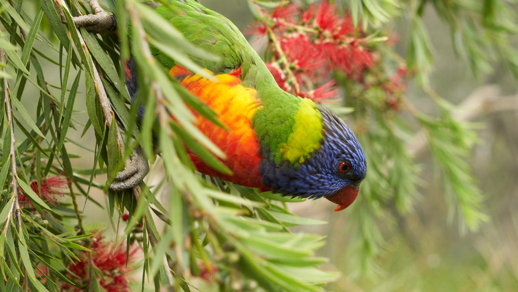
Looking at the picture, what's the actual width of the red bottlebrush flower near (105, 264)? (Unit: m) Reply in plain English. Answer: The physical width of the red bottlebrush flower near (105, 264) comes out to 0.048m.
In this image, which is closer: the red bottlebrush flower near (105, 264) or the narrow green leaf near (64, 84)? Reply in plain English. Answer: Weighing the red bottlebrush flower near (105, 264) against the narrow green leaf near (64, 84) for camera distance, the nearer is the narrow green leaf.
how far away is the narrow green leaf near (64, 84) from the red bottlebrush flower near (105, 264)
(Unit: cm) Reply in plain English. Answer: The narrow green leaf near (64, 84) lies at a distance from the red bottlebrush flower near (105, 264) of about 10.8cm.
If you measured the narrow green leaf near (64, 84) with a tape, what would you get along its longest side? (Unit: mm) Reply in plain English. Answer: The physical length of the narrow green leaf near (64, 84) comes to roughly 53mm.
